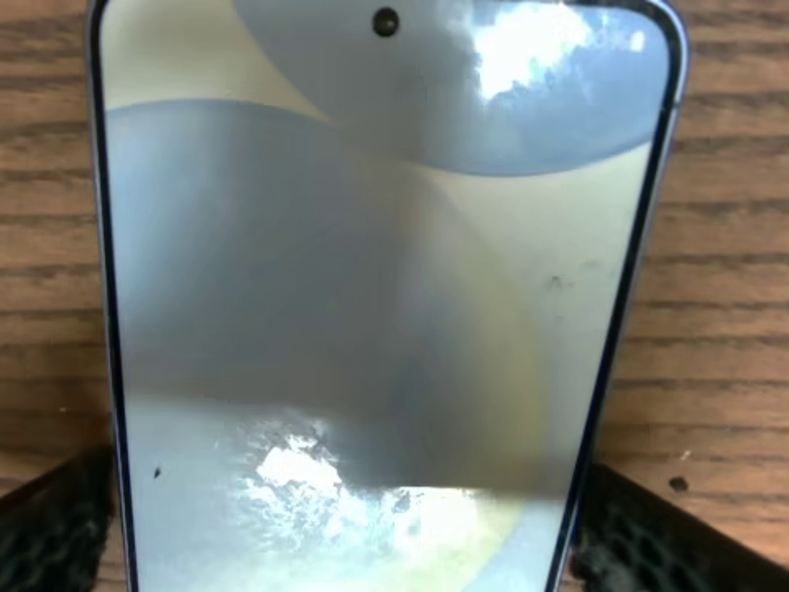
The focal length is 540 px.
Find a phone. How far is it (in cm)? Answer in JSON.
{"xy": [380, 161], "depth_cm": 7.4}
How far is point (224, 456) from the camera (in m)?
0.088
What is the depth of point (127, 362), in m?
0.084
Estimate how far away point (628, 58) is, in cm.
7.0
